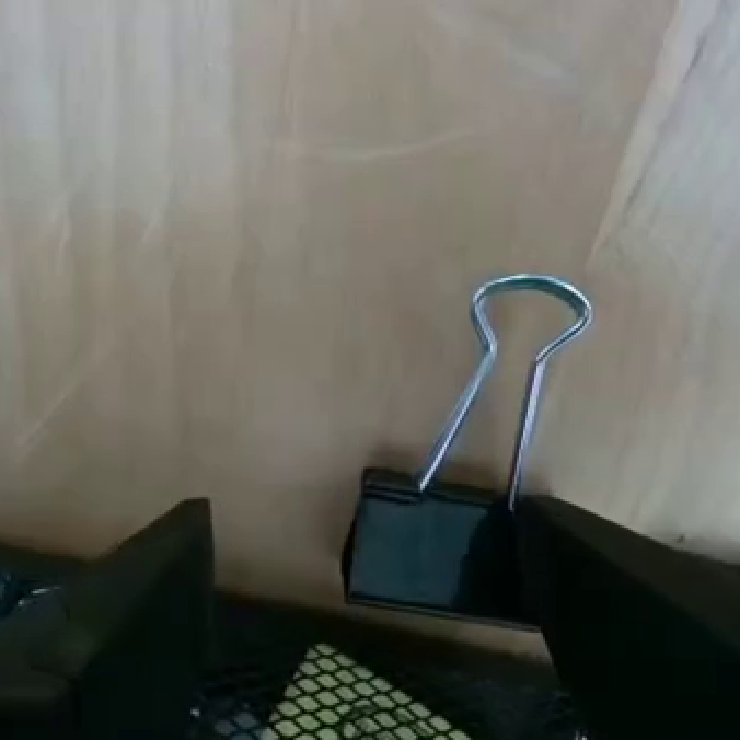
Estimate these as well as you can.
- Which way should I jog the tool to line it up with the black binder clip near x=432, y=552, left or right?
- Right.
